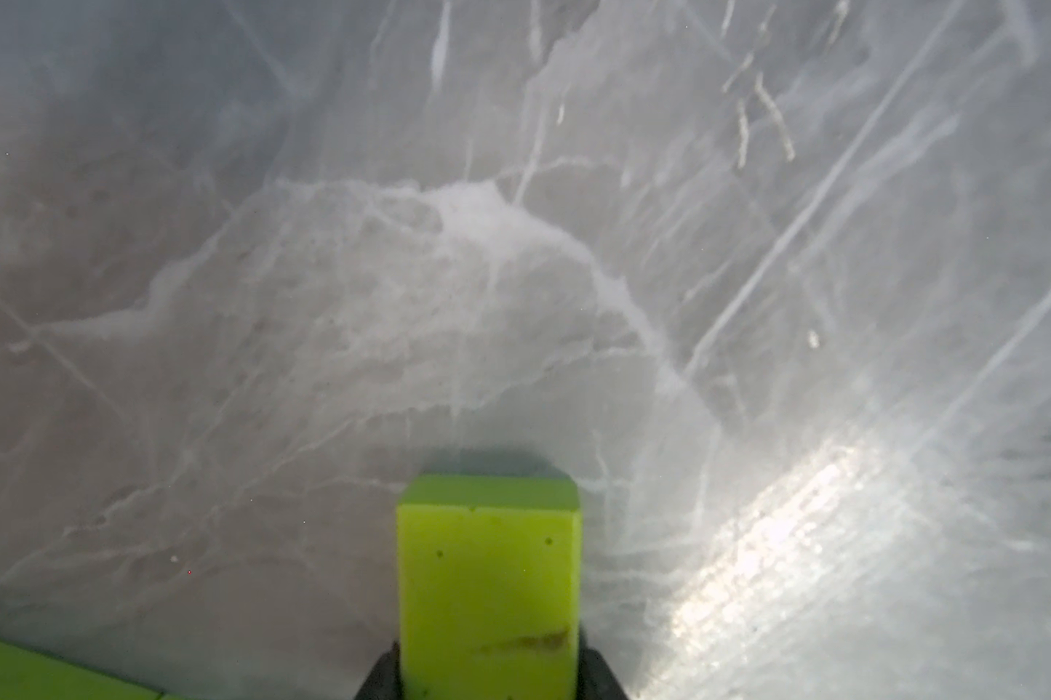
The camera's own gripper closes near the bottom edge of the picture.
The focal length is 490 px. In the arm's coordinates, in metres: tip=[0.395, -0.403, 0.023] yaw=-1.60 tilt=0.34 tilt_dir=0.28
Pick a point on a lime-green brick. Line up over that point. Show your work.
Lime-green brick: pixel (489, 563)
Where the gripper would land: (491, 679)
Offset right in the picture ≈ 0.001 m
Offset up in the picture ≈ 0.028 m
Picture right, in the arm's axes = (cos(yaw), sin(yaw)) = (cos(-1.60), sin(-1.60)) = (-0.029, -1.000)
Picture up, in the arm's axes = (-sin(yaw), cos(yaw)) = (1.000, -0.029)
Move = offset right × picture right + offset up × picture up = 0.001 × (-0.029, -1.000) + 0.028 × (1.000, -0.029) = (0.028, -0.002) m
Target = tip + move = (0.395, -0.403) + (0.028, -0.002) = (0.423, -0.405) m
Distance to move = √(0.028² + (-0.002)²) = 0.028 m
Lined up before the move (within 0.02 m)? 0.028 ≥ 0.02, so no
